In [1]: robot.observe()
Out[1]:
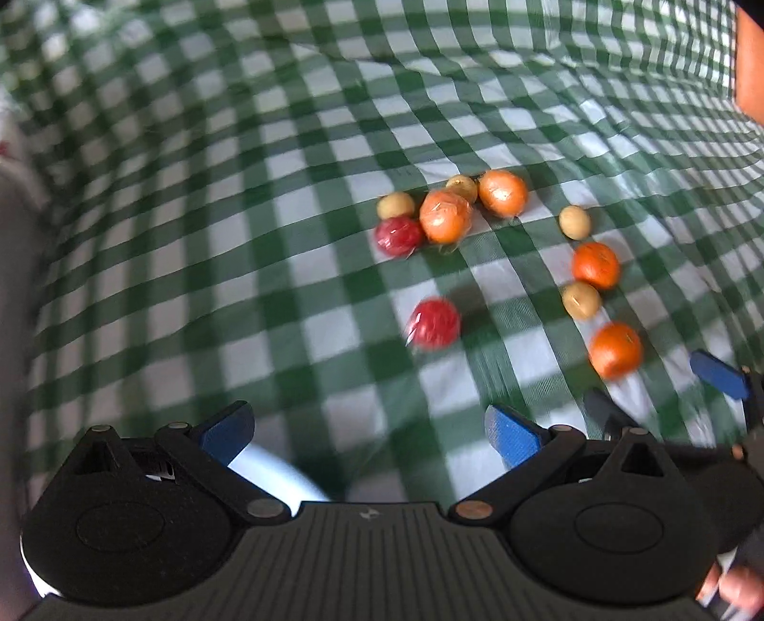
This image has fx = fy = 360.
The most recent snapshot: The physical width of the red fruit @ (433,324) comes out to 32 millimeters.
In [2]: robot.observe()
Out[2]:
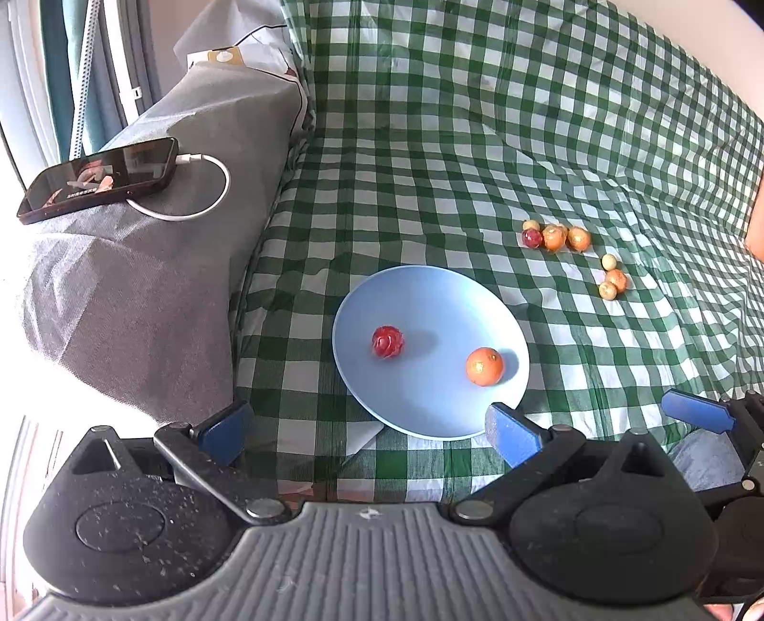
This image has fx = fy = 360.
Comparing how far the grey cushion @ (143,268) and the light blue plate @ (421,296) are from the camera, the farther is the light blue plate.
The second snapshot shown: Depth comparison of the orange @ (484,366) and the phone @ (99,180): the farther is the orange.
